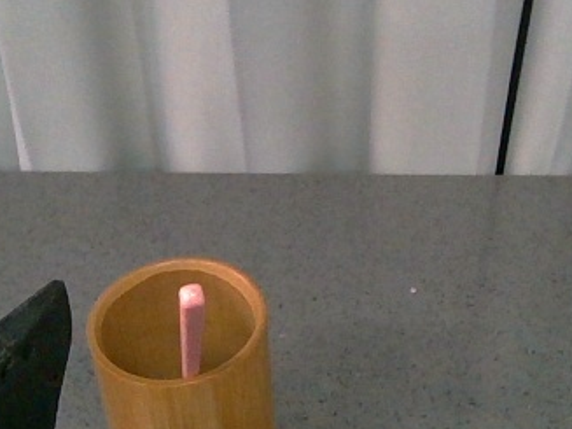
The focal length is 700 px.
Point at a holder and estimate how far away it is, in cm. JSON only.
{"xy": [184, 410], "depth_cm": 29.0}
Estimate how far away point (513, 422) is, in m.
0.414
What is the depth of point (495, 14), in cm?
57.6
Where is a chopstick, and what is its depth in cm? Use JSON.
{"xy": [191, 331], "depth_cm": 23.9}
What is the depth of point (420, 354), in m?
0.463
